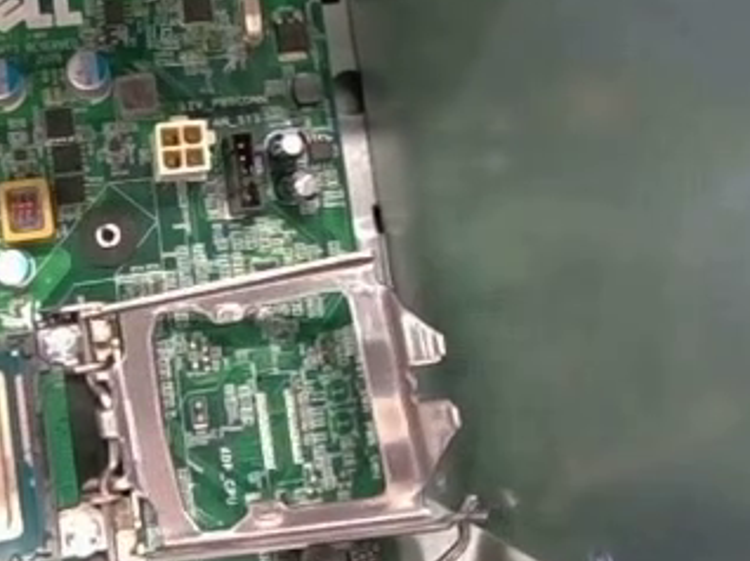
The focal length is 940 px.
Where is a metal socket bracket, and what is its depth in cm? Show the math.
Location: (416, 430)
Endpoints: (104, 436), (416, 388)
Span in the image = sqrt((416 - 104)^2 + (436 - 388)^2) = 316 px
Real span: about 5.9 cm
Distance = focal length * real span / span in the image = 940 * 5.9 / 316 = 17.6 cm
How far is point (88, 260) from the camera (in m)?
0.182
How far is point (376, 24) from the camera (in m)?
0.193
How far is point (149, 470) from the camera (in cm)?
17.4
